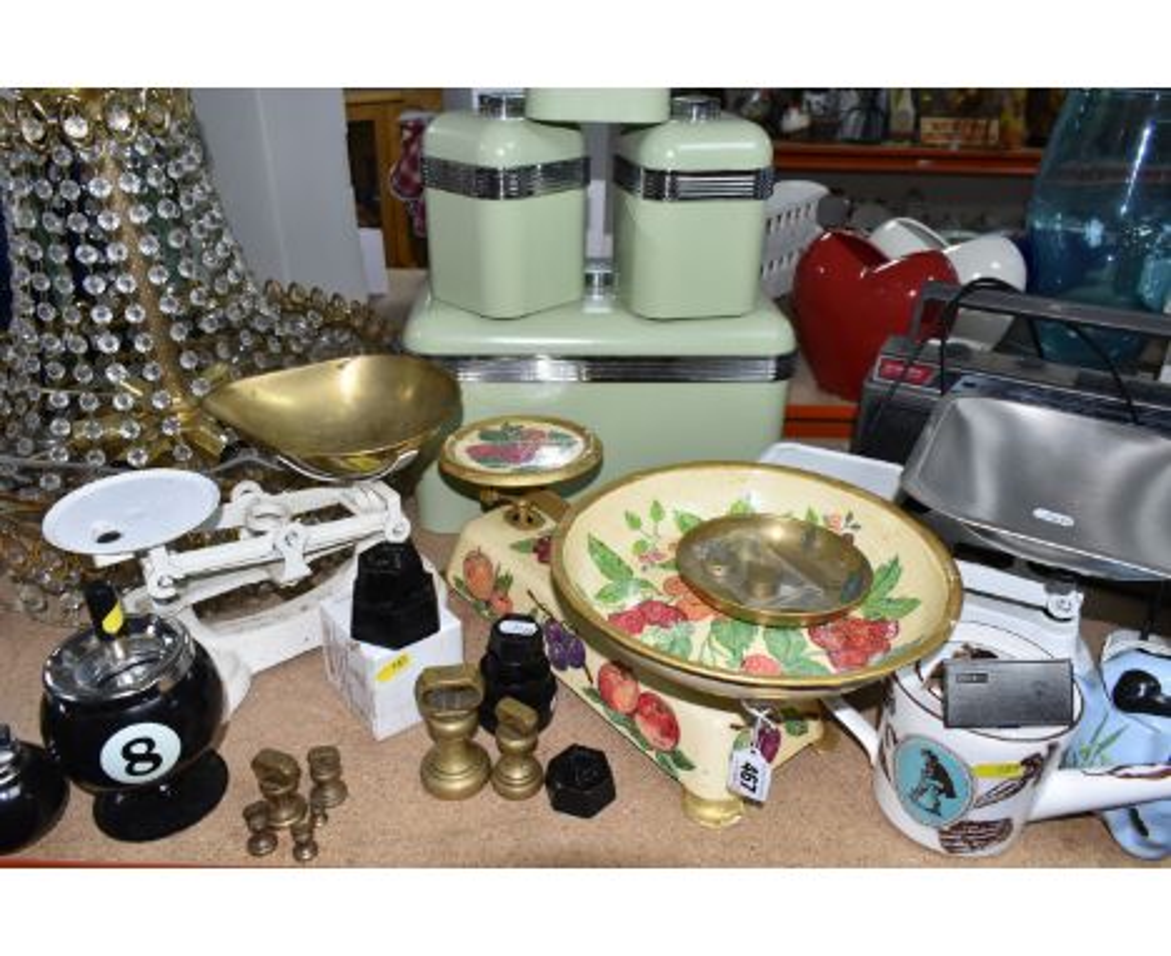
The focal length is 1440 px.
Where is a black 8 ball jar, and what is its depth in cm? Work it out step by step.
Pixel: (136, 727)
Edges: (108, 636), (168, 834)
Span in the image = sqrt((168 - 108)^2 + (834 - 636)^2) = 207 px
True span ≈ 13.1 cm
Depth = focal length * true span / span in the image = 1440 * 13.1 / 207 = 91.1 cm
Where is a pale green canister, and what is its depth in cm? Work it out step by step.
Pixel: (504, 208)
Edges: (491, 96), (516, 316)
Span in the image = sqrt((516 - 491)^2 + (316 - 96)^2) = 221 px
True span ≈ 18.1 cm
Depth = focal length * true span / span in the image = 1440 * 18.1 / 221 = 117.9 cm
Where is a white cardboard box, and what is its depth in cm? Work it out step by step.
Pixel: (384, 666)
Edges: (326, 671), (461, 661)
Span in the image = sqrt((461 - 326)^2 + (671 - 661)^2) = 135 px
True span ≈ 9.7 cm
Depth = focal length * true span / span in the image = 1440 * 9.7 / 135 = 103.5 cm
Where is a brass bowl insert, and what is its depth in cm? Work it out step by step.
Pixel: (341, 414)
Edges: (208, 411), (456, 406)
Span in the image = sqrt((456 - 208)^2 + (411 - 406)^2) = 248 px
True span ≈ 18.9 cm
Depth = focal length * true span / span in the image = 1440 * 18.9 / 248 = 109.7 cm
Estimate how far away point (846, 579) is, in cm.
96.9
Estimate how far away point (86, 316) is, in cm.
110.5
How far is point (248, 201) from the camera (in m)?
1.448
